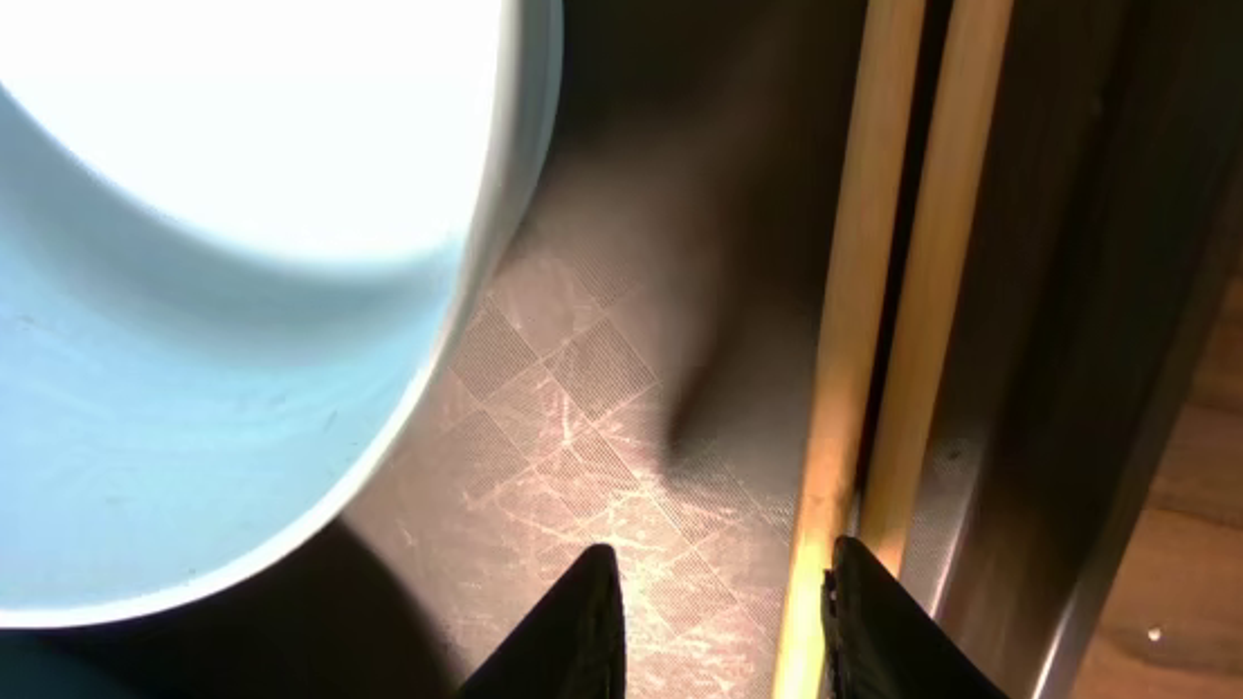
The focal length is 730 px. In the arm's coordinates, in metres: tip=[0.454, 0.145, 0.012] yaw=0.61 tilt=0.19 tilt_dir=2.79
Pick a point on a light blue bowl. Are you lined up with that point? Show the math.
Light blue bowl: pixel (214, 374)
Going straight down, the gripper lands at: (724, 525)
Error right in the image: about -0.067 m
Error up in the image: about 0.028 m
Image right, in the arm's axes = (cos(yaw), sin(yaw)) = (cos(0.61), sin(0.61)) = (0.820, 0.573)
Image up, in the arm's axes = (-sin(yaw), cos(yaw)) = (-0.573, 0.820)
Move = error right * image right + error up * image up = -0.067 * (0.820, 0.573) + 0.028 * (-0.573, 0.820) = (-0.071, -0.015) m
Goal = tip + move = (0.454, 0.145) + (-0.071, -0.015) = (0.383, 0.130) m
Length of the move = sqrt((-0.071)^2 + (-0.015)^2) = 0.073 m
Lined up (within 0.02 m)? 0.073 >= 0.02, so no
